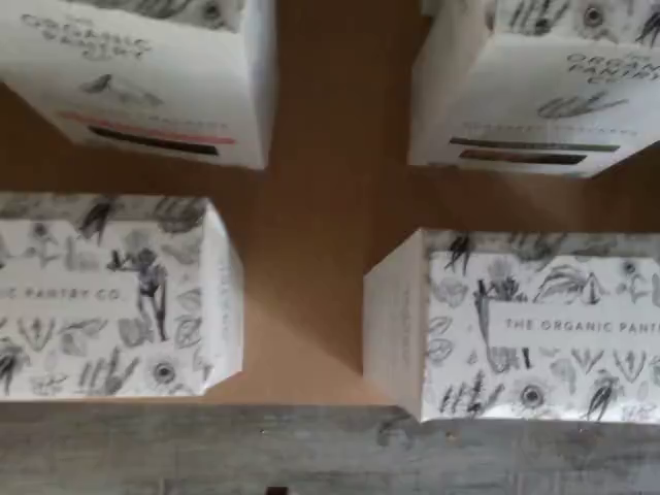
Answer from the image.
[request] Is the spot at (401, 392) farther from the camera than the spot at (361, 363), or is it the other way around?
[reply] The spot at (361, 363)
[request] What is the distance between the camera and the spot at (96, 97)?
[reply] 293mm
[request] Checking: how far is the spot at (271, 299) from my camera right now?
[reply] 385mm
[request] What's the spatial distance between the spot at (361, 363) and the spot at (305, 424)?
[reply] 89mm
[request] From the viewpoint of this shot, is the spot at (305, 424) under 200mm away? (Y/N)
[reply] N
